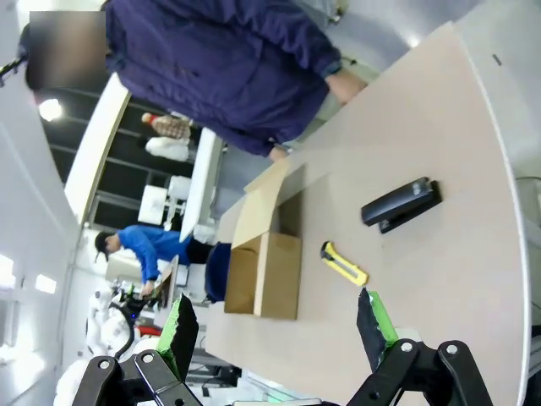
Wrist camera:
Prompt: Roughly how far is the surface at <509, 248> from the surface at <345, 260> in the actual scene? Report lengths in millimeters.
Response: 295 mm.

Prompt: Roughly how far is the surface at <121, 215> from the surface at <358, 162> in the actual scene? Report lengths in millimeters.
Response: 6414 mm.

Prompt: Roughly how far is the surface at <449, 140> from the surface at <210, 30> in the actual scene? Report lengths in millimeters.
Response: 526 mm.

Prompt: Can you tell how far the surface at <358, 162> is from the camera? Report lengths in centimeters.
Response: 56 cm.

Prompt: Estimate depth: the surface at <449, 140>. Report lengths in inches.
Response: 15 in.

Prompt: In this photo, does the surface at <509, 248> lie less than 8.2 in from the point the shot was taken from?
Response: Nope.

